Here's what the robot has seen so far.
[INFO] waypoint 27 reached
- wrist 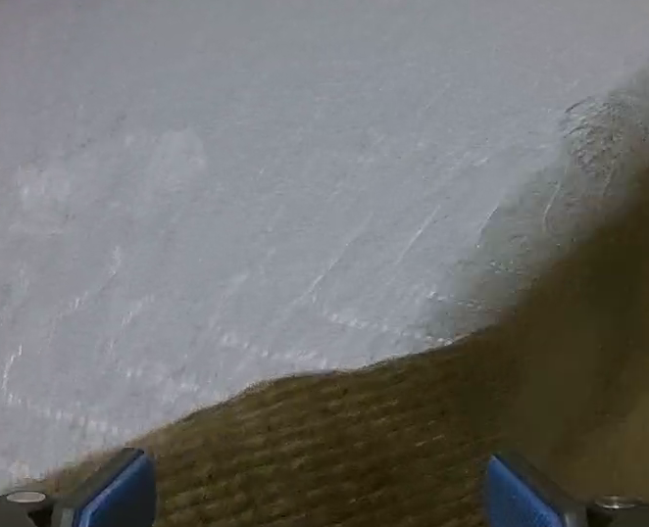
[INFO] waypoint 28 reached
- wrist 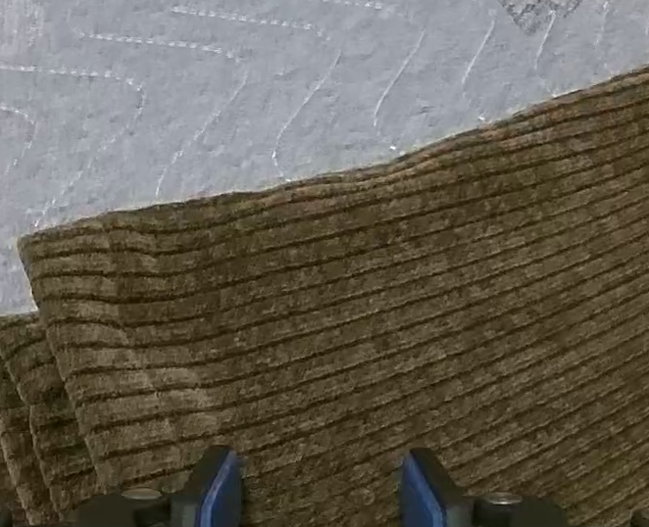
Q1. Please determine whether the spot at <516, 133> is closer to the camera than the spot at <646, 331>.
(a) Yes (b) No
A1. (b)

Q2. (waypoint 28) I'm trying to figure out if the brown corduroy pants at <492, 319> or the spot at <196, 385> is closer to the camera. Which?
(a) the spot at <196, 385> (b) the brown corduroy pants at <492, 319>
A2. (a)

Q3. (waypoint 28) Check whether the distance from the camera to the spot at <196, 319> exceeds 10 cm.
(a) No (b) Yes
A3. (b)

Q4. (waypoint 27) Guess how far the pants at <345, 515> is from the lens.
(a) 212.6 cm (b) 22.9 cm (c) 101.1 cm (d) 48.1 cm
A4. (b)

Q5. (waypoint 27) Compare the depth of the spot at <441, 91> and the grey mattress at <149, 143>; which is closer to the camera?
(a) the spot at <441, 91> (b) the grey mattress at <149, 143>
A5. (b)

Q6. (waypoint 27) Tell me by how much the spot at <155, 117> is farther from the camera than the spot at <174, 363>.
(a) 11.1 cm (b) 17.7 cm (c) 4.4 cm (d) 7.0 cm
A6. (b)

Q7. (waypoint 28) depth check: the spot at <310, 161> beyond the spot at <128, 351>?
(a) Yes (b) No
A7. (a)

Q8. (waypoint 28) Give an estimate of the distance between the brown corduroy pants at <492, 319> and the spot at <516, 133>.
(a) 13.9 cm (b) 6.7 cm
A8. (b)

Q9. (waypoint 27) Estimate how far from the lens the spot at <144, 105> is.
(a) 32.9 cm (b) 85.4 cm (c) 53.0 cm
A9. (c)

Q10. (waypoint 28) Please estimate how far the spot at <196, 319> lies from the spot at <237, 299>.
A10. 1.1 cm

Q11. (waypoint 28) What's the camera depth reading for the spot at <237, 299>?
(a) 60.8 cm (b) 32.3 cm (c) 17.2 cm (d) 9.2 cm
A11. (c)

